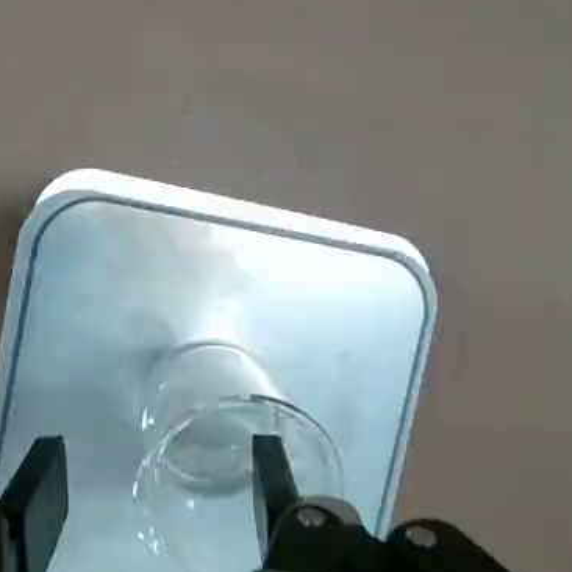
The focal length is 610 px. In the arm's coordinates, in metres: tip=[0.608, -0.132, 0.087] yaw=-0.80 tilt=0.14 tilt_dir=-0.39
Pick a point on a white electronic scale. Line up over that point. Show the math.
White electronic scale: pixel (100, 274)
Going straight down, the gripper lands at: (154, 408)
Offset right in the image ~ -0.016 m
Offset up in the image ~ 0.044 m
Image right, in the arm's axes = (cos(yaw), sin(yaw)) = (cos(-0.80), sin(-0.80)) = (0.697, -0.717)
Image up, in the arm's axes = (-sin(yaw), cos(yaw)) = (0.717, 0.697)
Move = offset right * image right + offset up * image up = -0.016 * (0.697, -0.717) + 0.044 * (0.717, 0.697) = (0.020, 0.042) m
Target = tip + move = (0.608, -0.132) + (0.020, 0.042) = (0.628, -0.090) m
Length of the move = sqrt(0.020**2 + 0.042**2) = 0.047 m
Already lined up (within 0.02 m)? 0.047 >= 0.02, so no
